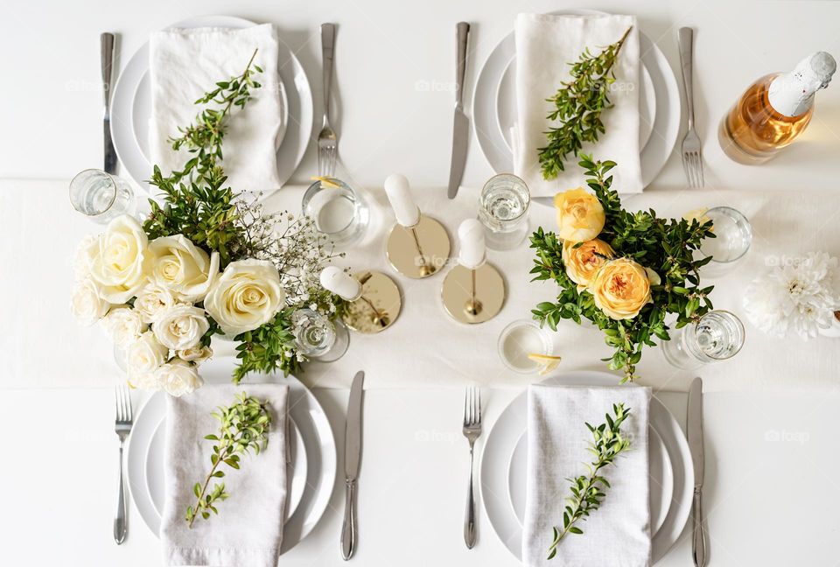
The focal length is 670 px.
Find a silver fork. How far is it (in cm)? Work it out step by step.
Pixel: (122, 434)
Opposite edges: (117, 544), (124, 387)
Apparent span = sqrt((124 - 117)^2 + (544 - 387)^2) = 157 px
Actual span ≈ 20.6 cm
Distance = focal length * actual span / apparent span = 670 * 20.6 / 157 = 87.9 cm
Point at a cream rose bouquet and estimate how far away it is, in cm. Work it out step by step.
Pixel: (203, 268)
Opposite edges: (158, 388), (258, 68)
Apparent span = sqrt((258 - 158)^2 + (388 - 68)^2) = 335 px
Actual span ≈ 31.0 cm
Distance = focal length * actual span / apparent span = 670 * 31.0 / 335 = 62.0 cm
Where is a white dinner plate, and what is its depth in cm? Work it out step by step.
Pixel: (649, 108)
Opposite edges: (472, 102), (681, 108)
Apparent span = sqrt((681 - 472)^2 + (108 - 102)^2) = 209 px
Actual span ≈ 27.7 cm
Distance = focal length * actual span / apparent span = 670 * 27.7 / 209 = 88.8 cm
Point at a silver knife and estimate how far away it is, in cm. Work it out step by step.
Pixel: (352, 465)
Opposite edges: (346, 559), (357, 372)
Apparent span = sqrt((357 - 346)^2 + (559 - 372)^2) = 187 px
Actual span ≈ 24.2 cm
Distance = focal length * actual span / apparent span = 670 * 24.2 / 187 = 86.7 cm
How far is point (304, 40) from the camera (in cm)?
92.4
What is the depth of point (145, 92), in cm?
89.6
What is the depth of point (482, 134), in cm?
89.6
